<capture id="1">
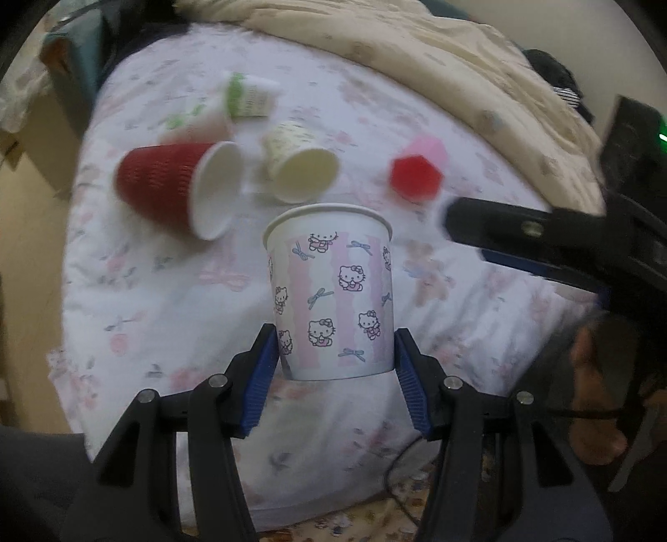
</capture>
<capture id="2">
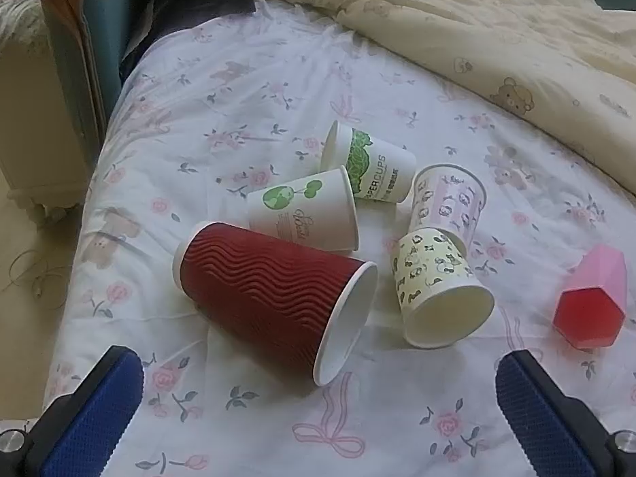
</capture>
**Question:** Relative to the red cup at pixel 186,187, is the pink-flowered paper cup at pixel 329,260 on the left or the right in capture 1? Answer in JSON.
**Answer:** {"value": "right"}

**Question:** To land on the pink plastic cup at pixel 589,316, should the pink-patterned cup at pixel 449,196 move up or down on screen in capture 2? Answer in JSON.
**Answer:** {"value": "down"}

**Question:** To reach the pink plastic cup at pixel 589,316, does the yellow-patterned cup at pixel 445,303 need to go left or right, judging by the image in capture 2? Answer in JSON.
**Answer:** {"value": "right"}

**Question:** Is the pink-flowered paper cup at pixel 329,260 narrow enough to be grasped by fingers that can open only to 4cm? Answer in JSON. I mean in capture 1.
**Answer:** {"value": false}

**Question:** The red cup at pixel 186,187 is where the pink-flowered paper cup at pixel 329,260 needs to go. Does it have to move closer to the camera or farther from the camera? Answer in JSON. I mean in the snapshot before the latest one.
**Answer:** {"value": "farther"}

